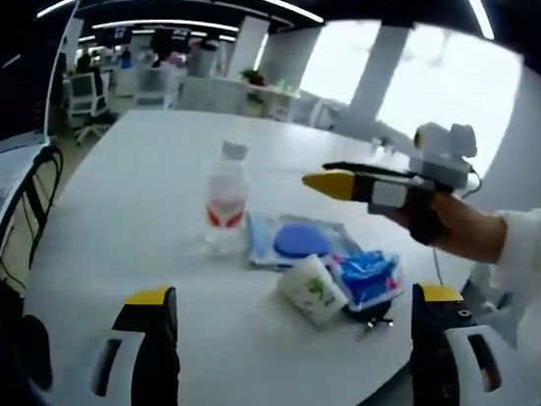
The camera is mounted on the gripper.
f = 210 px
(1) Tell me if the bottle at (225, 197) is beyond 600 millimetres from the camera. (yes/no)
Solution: no
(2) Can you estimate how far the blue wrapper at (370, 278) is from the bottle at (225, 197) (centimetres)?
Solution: 25.0 centimetres
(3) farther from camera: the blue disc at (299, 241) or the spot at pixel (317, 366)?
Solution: the blue disc at (299, 241)
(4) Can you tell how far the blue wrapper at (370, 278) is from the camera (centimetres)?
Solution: 28.8 centimetres
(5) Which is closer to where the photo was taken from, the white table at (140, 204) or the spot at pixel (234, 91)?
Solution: the white table at (140, 204)
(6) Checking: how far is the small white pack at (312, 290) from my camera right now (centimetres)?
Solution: 24.1 centimetres
